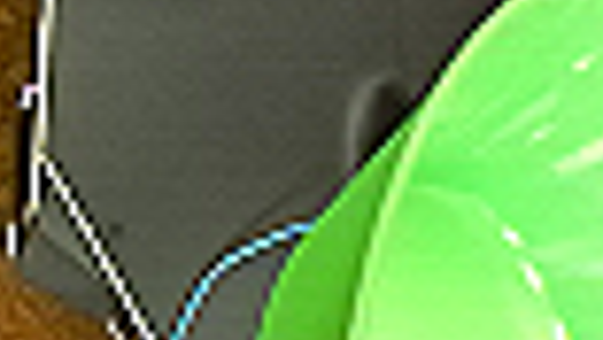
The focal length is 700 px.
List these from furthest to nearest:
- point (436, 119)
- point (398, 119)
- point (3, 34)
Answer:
point (3, 34)
point (398, 119)
point (436, 119)

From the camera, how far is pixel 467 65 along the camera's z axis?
16.0cm

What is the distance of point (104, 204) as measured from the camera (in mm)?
393

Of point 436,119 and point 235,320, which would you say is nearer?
point 436,119

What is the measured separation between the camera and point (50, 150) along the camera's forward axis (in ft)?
1.27

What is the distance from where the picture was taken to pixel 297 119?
0.44 metres

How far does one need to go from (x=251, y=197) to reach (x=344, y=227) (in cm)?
26.8

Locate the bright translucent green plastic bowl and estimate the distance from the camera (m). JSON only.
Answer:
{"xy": [560, 227], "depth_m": 0.209}

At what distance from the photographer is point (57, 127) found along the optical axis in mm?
391

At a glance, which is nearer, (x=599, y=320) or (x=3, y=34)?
(x=599, y=320)

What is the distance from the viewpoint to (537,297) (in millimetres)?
212

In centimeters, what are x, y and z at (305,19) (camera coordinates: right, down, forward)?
(0.1, -9.6, 45.2)

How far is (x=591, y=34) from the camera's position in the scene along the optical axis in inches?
7.06

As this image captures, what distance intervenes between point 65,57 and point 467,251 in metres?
0.28

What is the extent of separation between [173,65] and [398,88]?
0.14 meters

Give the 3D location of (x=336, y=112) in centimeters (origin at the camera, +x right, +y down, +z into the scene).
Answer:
(2.0, -3.6, 45.0)

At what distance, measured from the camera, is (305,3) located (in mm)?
454

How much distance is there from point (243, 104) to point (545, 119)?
258 millimetres
